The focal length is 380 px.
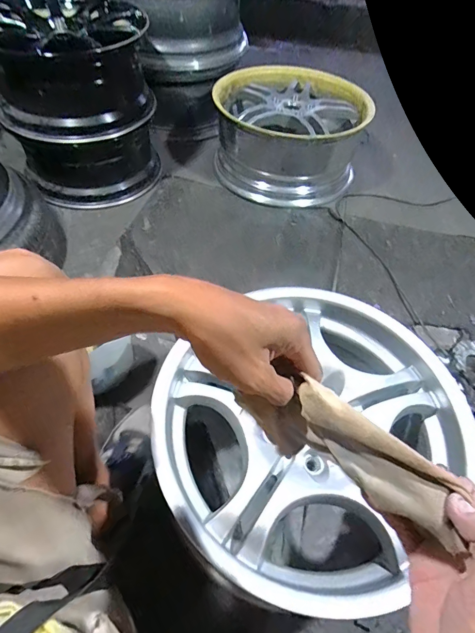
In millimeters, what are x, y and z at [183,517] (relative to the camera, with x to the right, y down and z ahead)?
(-65, 243, 461)

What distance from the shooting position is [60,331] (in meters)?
0.259

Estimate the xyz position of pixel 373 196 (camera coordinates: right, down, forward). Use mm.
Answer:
(469, -414, 1317)

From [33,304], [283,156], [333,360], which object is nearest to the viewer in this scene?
[33,304]

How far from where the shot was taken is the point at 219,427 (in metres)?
0.760

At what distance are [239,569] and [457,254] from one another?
1058 mm

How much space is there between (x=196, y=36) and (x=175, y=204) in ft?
2.041

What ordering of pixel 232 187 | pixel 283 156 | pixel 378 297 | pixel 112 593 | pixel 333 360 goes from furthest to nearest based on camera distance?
pixel 232 187 → pixel 283 156 → pixel 378 297 → pixel 333 360 → pixel 112 593

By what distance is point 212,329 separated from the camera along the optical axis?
0.243 meters

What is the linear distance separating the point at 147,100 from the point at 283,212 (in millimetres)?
536

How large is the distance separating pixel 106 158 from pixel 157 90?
1.436 ft

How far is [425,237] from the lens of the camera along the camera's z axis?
1.175 meters

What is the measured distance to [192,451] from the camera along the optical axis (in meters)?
0.742

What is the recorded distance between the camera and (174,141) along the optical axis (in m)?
1.526

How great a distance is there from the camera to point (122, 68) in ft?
3.428

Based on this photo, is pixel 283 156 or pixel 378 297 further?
pixel 283 156

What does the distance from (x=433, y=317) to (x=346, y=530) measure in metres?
0.583

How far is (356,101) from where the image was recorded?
4.042 feet

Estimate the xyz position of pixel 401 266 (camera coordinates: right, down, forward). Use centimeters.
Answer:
(47.2, -14.4, 110.1)

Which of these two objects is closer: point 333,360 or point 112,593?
point 112,593

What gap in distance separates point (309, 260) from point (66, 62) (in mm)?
808

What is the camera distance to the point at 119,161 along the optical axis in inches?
46.73
